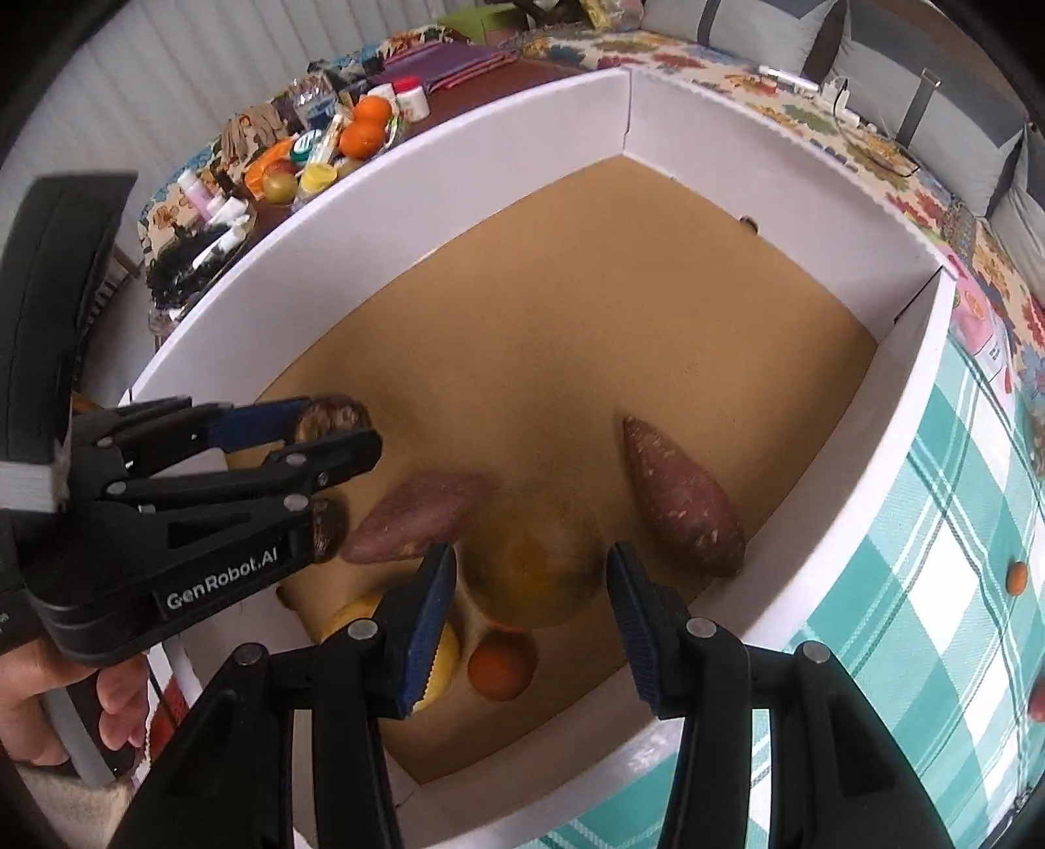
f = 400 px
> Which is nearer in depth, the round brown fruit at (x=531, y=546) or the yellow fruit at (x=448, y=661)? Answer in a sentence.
Measured from the camera, the closer of the round brown fruit at (x=531, y=546) and the yellow fruit at (x=448, y=661) is the round brown fruit.
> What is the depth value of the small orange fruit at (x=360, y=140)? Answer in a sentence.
The z-distance from the camera to the small orange fruit at (x=360, y=140) is 38.7 cm.
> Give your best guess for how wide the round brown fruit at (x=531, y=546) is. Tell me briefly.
The round brown fruit at (x=531, y=546) measures 4.2 cm across.
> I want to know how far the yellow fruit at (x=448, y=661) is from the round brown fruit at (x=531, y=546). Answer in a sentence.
A straight line from the yellow fruit at (x=448, y=661) to the round brown fruit at (x=531, y=546) would be 10.4 cm long.
